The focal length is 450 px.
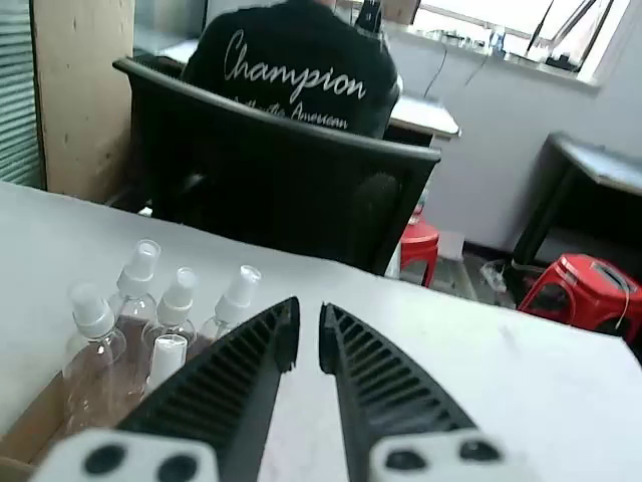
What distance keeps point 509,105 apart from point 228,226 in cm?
169.0

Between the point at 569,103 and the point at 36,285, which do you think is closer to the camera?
the point at 36,285

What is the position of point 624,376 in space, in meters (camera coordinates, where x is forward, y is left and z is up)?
(0.559, -0.363, -0.166)

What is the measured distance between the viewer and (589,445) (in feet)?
1.49

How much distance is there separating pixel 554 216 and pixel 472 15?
95.1 cm

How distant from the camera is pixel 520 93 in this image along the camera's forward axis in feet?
6.52

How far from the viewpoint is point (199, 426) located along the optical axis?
8.4 centimetres

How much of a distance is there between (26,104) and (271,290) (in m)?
0.85

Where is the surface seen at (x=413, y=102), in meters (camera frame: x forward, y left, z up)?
(1.671, -0.308, 0.511)

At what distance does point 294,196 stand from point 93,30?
0.87 metres

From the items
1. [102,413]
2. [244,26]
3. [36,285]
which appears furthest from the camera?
[244,26]

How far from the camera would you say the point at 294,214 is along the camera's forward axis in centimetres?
71.0

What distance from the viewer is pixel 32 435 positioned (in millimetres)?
315

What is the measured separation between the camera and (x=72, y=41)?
1.10 metres

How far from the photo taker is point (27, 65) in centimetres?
98.8

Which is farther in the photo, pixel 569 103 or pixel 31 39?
pixel 569 103

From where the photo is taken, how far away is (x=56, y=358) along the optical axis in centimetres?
40.1

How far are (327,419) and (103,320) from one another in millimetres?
211

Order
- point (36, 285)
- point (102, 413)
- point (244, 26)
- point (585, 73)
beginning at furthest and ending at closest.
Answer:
point (585, 73) → point (244, 26) → point (36, 285) → point (102, 413)

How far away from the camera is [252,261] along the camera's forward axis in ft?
1.91

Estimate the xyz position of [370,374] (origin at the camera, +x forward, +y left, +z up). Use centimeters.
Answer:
(9.8, -0.9, -2.9)

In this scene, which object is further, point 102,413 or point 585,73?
point 585,73

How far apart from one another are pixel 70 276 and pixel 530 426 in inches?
19.84
